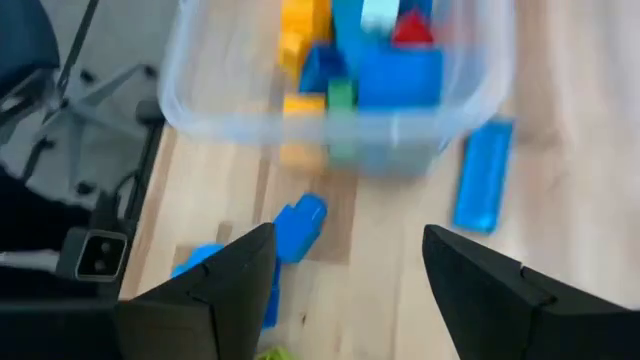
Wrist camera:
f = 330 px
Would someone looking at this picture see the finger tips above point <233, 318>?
yes

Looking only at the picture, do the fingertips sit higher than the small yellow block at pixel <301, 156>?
no

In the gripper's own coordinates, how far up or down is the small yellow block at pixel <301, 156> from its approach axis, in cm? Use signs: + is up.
-2.4

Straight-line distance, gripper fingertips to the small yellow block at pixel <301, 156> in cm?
18.1

